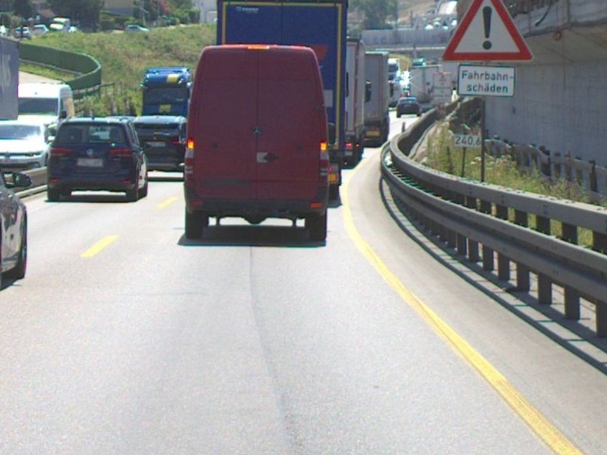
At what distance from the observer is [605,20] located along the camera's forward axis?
5052 cm

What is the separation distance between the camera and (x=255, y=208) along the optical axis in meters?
35.8

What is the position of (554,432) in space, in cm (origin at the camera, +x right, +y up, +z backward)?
(128, -104, -1396)

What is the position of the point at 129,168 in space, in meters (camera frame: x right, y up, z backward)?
(-3.35, 1.12, -52.11)

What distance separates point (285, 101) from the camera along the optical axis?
3574 centimetres

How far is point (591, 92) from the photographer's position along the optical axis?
213 ft

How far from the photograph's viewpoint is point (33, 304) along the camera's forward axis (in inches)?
914

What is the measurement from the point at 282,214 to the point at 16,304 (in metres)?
14.2

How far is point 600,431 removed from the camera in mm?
13939

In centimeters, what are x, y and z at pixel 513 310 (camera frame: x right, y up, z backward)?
(180, -70, -2333)

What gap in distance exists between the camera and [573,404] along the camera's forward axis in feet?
50.2

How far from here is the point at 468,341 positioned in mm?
19584

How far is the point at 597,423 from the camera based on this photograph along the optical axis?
567 inches
